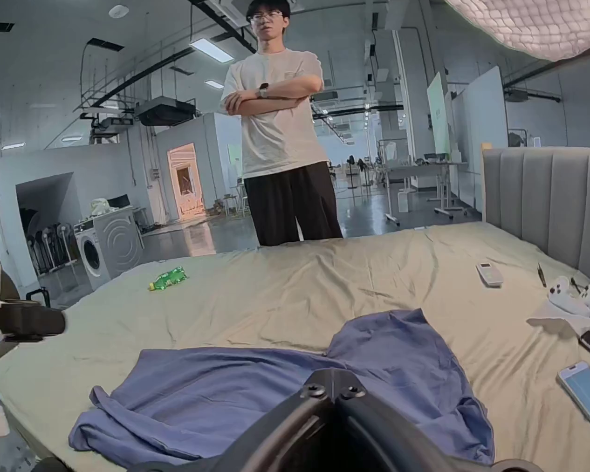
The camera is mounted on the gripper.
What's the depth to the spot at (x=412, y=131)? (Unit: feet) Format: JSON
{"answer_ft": 17.3}

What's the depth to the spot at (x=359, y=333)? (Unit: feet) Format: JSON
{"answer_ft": 1.5}

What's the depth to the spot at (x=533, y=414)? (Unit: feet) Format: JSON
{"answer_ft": 0.6}

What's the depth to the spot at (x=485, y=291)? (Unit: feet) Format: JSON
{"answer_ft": 1.7}

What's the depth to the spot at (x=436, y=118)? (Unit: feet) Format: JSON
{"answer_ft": 12.1}

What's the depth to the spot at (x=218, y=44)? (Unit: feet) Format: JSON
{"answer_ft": 13.1}

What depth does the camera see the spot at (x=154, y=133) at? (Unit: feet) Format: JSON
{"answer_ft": 24.1}

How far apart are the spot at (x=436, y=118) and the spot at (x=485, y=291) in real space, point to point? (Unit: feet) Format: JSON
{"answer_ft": 13.9}

